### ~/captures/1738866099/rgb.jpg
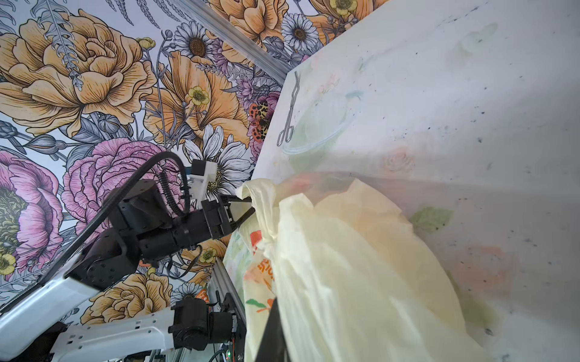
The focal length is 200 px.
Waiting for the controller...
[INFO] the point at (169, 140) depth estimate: 67.4 cm.
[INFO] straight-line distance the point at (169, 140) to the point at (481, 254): 77.5 cm.
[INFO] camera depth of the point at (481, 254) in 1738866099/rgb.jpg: 19.0 cm.
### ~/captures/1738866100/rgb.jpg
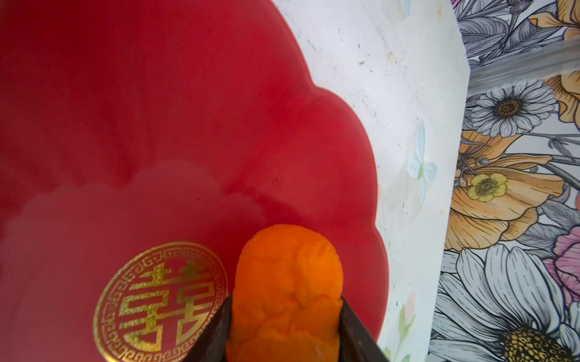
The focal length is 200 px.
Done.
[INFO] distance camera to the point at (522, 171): 39.1 cm.
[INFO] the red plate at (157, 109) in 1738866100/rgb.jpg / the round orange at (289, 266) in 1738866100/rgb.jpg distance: 8.0 cm.
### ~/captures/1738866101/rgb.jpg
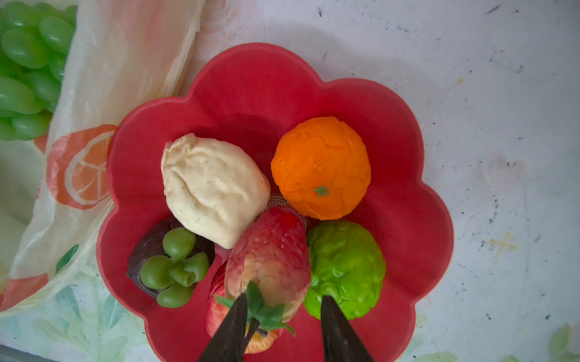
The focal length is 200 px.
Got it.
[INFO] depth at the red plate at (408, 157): 13.8 cm.
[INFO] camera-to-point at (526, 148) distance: 17.8 cm.
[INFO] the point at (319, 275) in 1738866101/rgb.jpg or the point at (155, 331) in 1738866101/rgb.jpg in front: The point at (319, 275) in 1738866101/rgb.jpg.
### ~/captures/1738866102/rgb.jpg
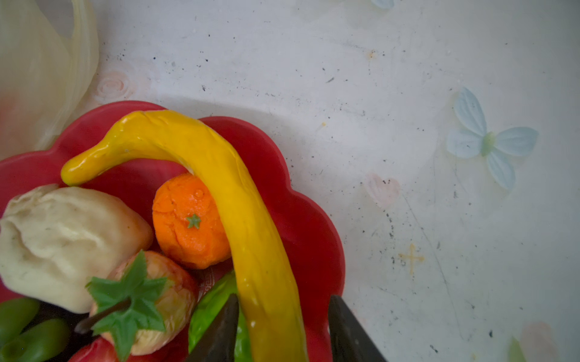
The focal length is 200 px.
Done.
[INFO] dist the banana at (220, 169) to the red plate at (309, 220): 7.2 cm.
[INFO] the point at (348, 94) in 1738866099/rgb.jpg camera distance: 42.7 cm.
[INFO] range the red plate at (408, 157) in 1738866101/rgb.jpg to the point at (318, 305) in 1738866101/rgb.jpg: 11.3 cm.
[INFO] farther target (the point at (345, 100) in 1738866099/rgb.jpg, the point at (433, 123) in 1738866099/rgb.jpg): The point at (345, 100) in 1738866099/rgb.jpg.
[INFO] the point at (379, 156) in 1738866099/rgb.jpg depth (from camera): 31.6 cm.
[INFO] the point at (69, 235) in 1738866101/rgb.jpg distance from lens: 13.9 cm.
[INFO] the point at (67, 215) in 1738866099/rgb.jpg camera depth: 58.1 cm.
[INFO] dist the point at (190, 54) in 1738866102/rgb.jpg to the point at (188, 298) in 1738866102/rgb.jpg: 21.7 cm.
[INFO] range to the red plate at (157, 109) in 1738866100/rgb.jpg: 8.3 cm.
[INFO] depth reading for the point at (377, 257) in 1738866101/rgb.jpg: 13.2 cm.
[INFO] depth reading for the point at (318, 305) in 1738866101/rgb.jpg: 14.0 cm.
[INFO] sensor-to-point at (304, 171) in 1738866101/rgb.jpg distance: 12.5 cm.
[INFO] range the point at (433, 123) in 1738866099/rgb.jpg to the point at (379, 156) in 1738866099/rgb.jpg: 7.5 cm.
